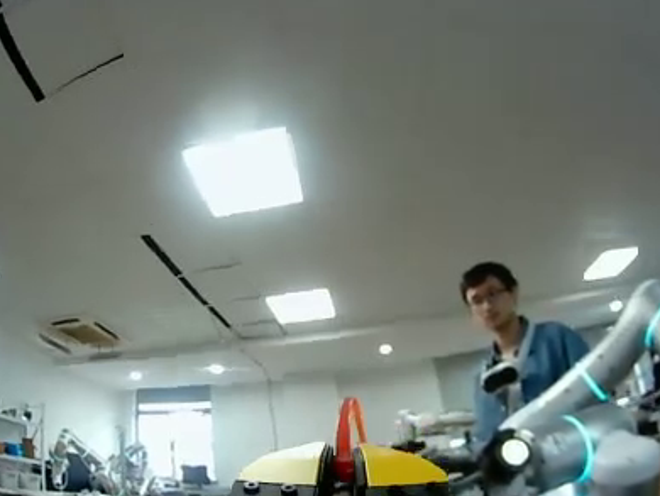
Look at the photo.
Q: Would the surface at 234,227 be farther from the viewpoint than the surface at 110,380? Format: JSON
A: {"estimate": false}
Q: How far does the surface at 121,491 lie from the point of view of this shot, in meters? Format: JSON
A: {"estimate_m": 1.92}
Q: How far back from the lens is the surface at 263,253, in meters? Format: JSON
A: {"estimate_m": 2.69}
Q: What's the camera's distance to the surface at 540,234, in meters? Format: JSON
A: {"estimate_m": 2.80}
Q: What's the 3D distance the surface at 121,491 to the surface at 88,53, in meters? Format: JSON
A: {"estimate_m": 2.87}
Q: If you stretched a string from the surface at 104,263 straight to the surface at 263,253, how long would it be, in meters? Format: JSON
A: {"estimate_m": 1.33}
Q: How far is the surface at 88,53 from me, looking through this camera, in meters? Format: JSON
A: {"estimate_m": 1.18}
